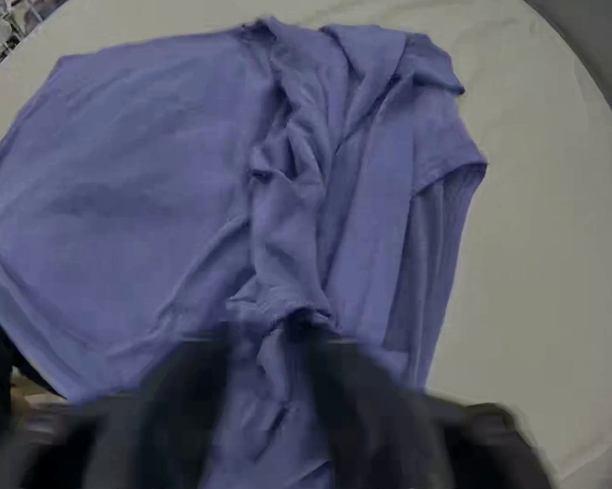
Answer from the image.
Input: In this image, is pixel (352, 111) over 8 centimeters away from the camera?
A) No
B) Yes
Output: B) Yes
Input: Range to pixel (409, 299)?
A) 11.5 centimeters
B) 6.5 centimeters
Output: A) 11.5 centimeters
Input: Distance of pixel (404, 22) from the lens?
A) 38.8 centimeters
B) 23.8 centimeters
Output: B) 23.8 centimeters
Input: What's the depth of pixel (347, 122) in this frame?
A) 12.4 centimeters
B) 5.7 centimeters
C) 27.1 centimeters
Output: A) 12.4 centimeters
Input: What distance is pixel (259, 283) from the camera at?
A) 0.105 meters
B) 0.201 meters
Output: A) 0.105 meters
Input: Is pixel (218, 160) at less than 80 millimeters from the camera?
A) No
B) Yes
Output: A) No
